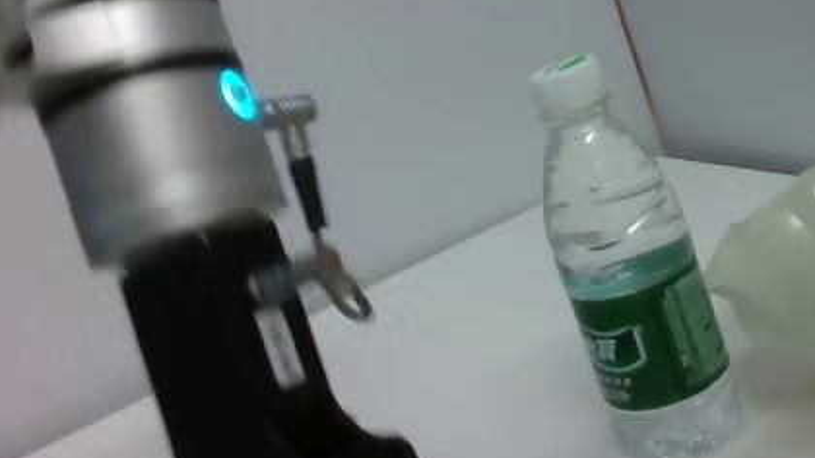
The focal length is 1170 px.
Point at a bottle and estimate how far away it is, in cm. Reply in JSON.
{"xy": [618, 235], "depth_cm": 48.9}
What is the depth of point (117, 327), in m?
0.845
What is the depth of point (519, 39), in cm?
95.0
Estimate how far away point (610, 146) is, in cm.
49.6
